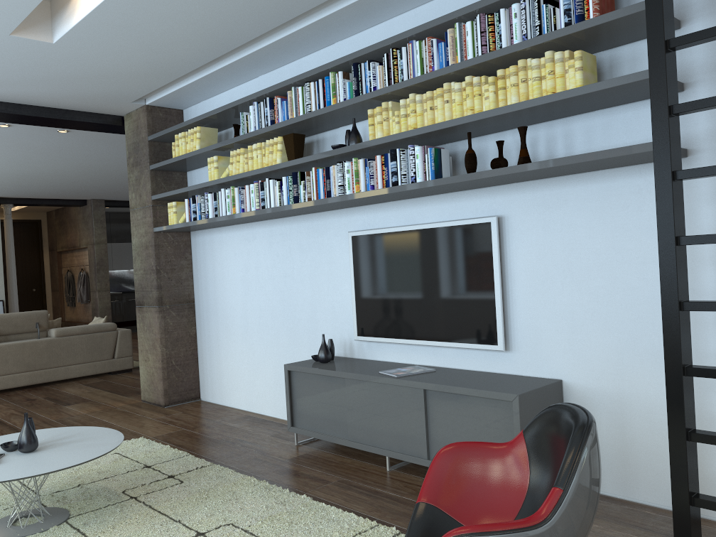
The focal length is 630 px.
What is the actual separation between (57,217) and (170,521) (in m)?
13.5

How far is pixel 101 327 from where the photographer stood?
8384 millimetres

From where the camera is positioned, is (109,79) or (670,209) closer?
(670,209)

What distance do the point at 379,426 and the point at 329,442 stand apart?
84 cm

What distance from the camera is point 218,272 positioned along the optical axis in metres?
6.14

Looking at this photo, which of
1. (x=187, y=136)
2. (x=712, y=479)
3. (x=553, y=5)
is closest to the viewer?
(x=712, y=479)

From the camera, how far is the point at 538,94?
3216 mm

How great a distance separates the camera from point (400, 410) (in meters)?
3.87

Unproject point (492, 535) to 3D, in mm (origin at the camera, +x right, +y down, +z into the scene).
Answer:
(343, 681, 1605)

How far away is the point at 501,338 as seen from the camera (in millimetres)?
3748

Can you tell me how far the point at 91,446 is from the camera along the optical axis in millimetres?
3455

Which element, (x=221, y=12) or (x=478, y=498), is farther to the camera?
(x=221, y=12)

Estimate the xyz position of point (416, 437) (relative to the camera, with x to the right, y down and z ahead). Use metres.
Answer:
(0.35, 1.02, 3.78)

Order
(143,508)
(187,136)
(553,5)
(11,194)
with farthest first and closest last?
1. (11,194)
2. (187,136)
3. (143,508)
4. (553,5)

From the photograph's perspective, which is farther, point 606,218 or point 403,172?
point 403,172

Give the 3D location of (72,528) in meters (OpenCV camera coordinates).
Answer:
(-1.51, 1.37, 3.32)

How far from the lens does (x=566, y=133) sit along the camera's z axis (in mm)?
3455

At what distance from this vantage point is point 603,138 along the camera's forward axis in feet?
10.9

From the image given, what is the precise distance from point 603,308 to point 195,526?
7.94 feet

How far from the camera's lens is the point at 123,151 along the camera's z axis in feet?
27.9

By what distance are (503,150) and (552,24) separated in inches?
32.4

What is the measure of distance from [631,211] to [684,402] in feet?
3.48

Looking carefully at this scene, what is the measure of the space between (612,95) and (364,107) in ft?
5.54
